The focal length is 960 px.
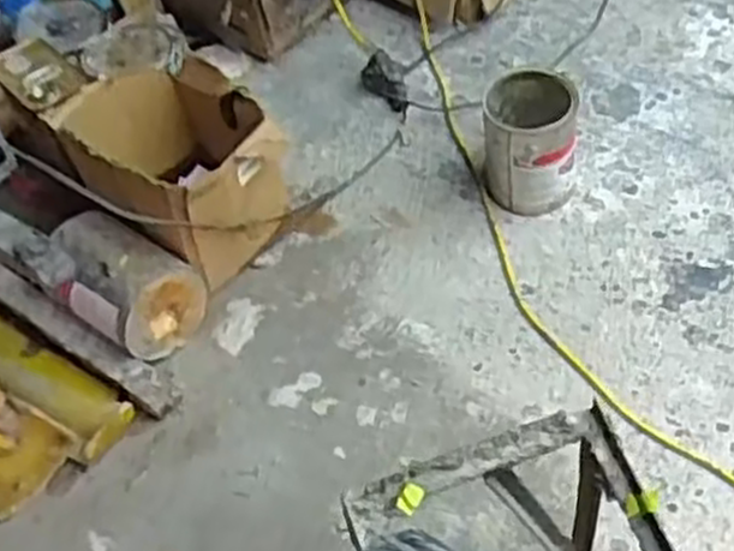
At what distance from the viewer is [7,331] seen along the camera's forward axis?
176.2cm

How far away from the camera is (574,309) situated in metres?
1.610

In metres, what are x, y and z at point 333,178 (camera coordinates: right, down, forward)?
(-0.052, -0.179, 1.891)

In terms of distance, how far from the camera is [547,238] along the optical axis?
1729mm

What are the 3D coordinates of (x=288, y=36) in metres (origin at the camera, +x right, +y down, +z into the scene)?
(-0.147, -0.497, 2.161)

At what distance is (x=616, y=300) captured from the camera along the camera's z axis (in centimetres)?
161.0

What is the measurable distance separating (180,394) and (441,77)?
855mm

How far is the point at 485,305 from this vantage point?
1670 mm

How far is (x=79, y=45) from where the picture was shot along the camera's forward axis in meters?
1.945

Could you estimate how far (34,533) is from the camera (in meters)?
1.540

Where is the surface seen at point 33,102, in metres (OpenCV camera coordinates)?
(-0.547, -0.284, 1.814)

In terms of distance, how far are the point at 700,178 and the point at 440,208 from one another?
495 mm

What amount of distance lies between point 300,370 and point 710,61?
1.051 metres

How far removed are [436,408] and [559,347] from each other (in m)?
0.230

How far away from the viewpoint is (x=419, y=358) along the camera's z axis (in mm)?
1621

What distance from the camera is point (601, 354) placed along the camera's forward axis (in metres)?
1.548

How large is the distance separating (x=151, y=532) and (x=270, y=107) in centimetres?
94.2
